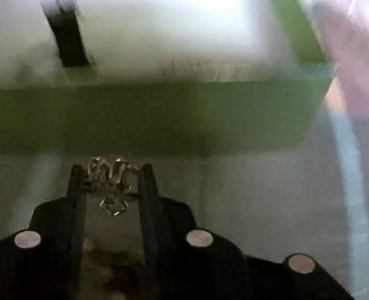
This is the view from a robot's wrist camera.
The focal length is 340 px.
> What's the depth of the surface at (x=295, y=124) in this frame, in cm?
Approximately 19.8cm.
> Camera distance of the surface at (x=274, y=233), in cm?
Approximately 19.2cm.
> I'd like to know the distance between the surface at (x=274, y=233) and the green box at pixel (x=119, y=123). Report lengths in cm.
Approximately 11.2cm.
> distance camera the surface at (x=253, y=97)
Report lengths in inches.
Approximately 6.8in.
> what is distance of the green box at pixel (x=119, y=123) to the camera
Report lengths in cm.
Approximately 18.3cm.
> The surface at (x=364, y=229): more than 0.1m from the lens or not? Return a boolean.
True
